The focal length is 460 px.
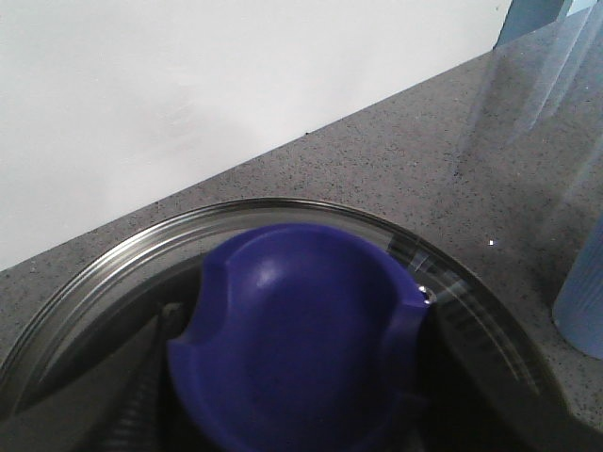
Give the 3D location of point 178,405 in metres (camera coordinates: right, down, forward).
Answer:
(-0.026, 0.042, 0.099)

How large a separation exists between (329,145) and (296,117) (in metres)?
0.044

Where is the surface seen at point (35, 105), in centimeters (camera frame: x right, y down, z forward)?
(-15.8, -6.0, 27.9)

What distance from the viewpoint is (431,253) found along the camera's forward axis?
0.182 m

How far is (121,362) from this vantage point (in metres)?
0.083

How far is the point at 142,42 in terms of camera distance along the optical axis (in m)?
0.302

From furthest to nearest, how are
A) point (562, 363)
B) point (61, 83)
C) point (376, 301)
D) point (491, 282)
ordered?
1. point (491, 282)
2. point (562, 363)
3. point (61, 83)
4. point (376, 301)

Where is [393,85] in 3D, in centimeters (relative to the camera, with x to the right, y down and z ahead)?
(10.5, -14.1, 53.6)

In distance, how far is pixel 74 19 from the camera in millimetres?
269

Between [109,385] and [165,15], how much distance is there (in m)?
0.279

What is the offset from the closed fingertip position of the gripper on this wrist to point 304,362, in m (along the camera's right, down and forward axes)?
(0.001, 0.003, -0.009)

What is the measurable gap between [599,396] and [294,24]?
1.131 feet

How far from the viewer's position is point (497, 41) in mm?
648

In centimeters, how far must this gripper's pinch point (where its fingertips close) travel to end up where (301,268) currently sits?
1.8

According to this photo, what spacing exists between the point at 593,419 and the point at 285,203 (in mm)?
250

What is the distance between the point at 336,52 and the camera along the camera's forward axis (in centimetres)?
43.3

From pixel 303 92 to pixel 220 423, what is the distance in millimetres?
380

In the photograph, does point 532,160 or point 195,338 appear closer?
point 195,338

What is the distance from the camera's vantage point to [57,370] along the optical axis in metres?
0.144

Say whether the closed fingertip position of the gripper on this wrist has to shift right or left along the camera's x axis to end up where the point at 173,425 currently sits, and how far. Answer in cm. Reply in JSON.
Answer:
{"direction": "left", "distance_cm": 2.7}

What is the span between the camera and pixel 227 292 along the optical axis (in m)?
0.111

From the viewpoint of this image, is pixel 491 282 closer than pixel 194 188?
Yes

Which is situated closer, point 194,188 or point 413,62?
point 194,188

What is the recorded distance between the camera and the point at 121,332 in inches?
6.17

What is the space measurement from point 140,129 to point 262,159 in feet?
0.428

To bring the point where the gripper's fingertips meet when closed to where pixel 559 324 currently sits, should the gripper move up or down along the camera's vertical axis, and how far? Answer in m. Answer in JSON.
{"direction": "down", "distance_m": 0.050}

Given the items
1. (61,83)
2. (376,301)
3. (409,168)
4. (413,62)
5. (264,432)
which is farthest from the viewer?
(413,62)
